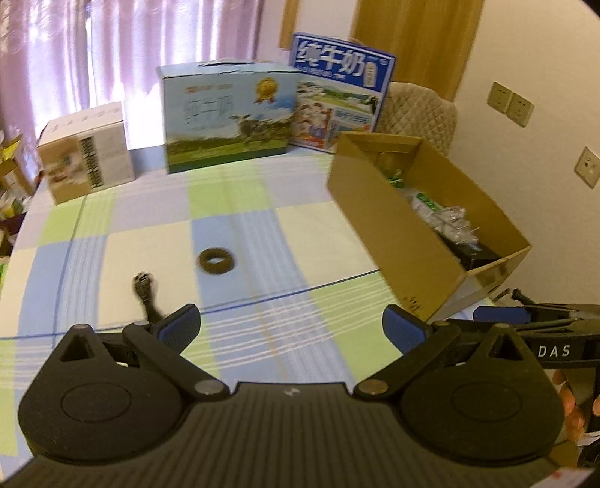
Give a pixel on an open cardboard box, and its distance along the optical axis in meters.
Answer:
[360,210], 0.454 meters

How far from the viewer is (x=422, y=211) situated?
0.48 meters

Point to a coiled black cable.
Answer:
(144, 291)

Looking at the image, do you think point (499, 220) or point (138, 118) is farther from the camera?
point (138, 118)

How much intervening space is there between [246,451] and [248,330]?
0.30m

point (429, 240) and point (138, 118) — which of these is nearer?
point (429, 240)

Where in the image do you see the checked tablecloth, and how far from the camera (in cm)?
[244,210], 47.7 cm

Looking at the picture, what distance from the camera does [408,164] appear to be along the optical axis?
0.58 meters

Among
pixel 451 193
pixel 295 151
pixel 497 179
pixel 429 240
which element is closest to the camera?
pixel 429 240

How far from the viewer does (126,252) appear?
1.217 ft

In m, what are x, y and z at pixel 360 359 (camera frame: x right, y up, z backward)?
(0.085, -0.149, -0.317)

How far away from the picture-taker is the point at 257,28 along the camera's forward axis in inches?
42.47

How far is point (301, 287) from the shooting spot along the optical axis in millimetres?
384

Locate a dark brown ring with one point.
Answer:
[216, 260]

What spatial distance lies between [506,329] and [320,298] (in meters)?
0.31

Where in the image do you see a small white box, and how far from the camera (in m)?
(84, 149), 0.376 m

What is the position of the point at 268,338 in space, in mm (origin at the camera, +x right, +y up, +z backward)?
(-29, -121, -323)

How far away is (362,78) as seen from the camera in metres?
0.52

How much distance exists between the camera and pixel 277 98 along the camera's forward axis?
1.694ft

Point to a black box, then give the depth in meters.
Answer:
(478, 256), 0.356 meters

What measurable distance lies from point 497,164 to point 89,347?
1.04 m

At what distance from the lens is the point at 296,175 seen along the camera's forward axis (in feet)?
1.90

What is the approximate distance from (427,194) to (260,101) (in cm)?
40.1
